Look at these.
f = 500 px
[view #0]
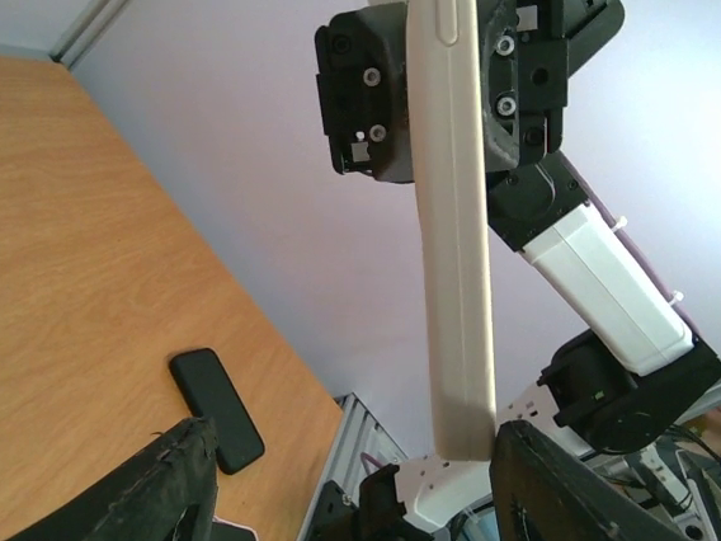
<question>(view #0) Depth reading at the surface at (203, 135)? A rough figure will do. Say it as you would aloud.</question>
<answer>seven hundred seventy-five millimetres</answer>
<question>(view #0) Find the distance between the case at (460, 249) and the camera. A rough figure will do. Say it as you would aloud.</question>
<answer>ninety-three millimetres</answer>
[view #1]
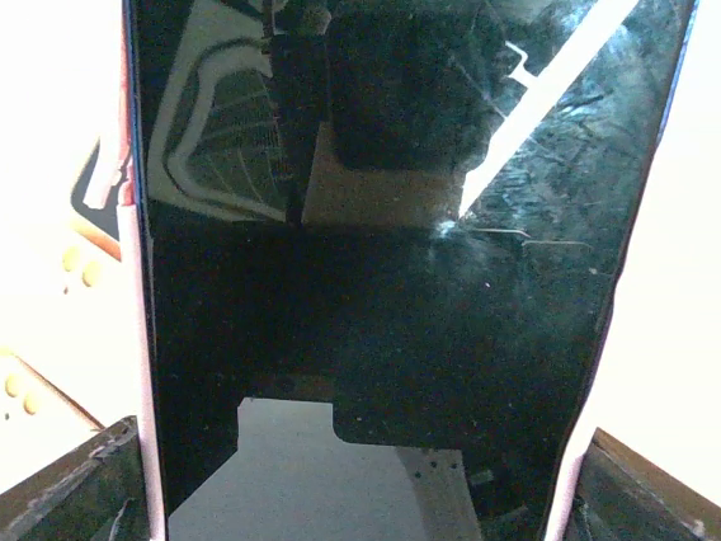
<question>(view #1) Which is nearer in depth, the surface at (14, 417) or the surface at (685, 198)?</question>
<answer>the surface at (685, 198)</answer>
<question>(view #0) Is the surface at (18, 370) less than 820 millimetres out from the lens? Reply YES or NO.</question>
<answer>YES</answer>
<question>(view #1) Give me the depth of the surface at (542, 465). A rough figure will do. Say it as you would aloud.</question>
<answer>eighty-one millimetres</answer>
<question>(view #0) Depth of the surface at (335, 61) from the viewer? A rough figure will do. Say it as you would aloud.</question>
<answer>two hundred two millimetres</answer>
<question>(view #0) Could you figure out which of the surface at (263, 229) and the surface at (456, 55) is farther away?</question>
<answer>the surface at (263, 229)</answer>
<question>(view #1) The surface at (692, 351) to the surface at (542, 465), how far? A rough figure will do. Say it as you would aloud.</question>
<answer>one hundred seventy millimetres</answer>
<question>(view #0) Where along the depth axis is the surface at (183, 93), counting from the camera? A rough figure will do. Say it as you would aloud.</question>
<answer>seven hundred sixty-one millimetres</answer>
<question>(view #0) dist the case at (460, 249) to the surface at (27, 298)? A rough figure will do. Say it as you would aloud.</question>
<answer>five hundred six millimetres</answer>
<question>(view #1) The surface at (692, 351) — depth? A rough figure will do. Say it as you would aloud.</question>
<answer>two hundred ten millimetres</answer>
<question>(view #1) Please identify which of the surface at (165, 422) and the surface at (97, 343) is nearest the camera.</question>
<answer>the surface at (165, 422)</answer>
